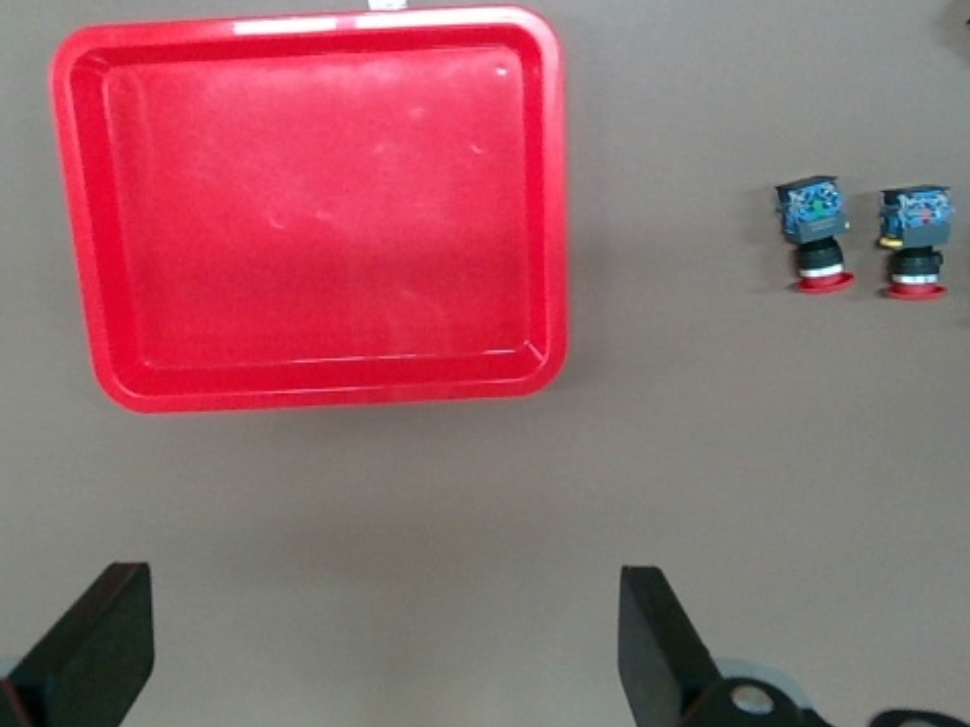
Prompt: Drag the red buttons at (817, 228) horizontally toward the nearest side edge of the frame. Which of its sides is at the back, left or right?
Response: Left

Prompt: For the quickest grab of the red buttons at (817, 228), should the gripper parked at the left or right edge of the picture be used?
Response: Right

